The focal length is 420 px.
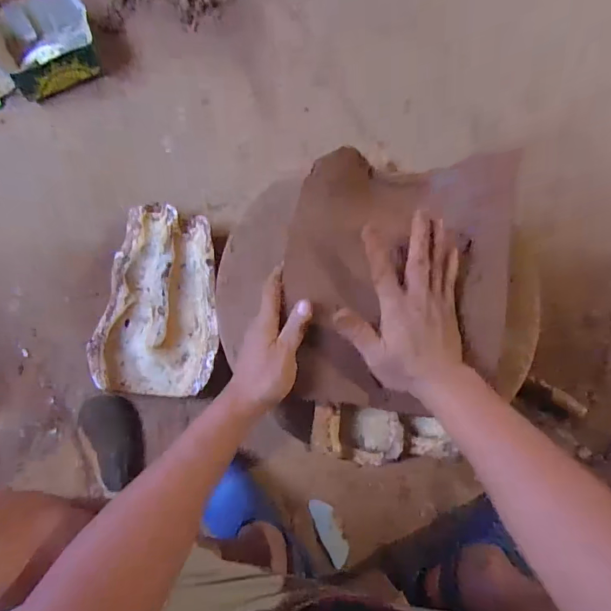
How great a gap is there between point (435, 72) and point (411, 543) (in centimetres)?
92.3

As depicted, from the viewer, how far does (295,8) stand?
0.96 meters

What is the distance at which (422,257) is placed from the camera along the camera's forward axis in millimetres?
447

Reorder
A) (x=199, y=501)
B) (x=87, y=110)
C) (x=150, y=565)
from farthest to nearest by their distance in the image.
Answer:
(x=87, y=110) > (x=199, y=501) > (x=150, y=565)

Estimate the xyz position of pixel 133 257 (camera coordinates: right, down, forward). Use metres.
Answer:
(-0.326, -0.086, 0.780)

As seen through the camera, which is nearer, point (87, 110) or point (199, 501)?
point (199, 501)

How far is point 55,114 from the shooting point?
2.998 feet

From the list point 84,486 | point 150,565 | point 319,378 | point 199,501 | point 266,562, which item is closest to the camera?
point 150,565

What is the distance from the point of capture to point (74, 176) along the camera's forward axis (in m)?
0.90

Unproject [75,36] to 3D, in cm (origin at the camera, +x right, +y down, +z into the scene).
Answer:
(-48.7, -55.8, 91.3)

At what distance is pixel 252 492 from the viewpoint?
704mm

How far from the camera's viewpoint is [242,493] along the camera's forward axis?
672 millimetres

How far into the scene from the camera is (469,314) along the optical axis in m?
0.47

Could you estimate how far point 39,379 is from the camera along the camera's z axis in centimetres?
76.3

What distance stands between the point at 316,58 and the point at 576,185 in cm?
62.0

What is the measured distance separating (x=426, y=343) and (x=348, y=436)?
0.484ft

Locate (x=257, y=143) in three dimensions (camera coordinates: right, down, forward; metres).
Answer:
(-0.100, -0.324, 0.887)

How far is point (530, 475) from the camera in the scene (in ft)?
1.14

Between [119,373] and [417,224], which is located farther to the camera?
[119,373]

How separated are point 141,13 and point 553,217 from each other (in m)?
1.01

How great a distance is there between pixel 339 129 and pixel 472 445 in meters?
0.75

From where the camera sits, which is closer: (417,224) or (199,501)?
(199,501)

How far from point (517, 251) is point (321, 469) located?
1.576 ft
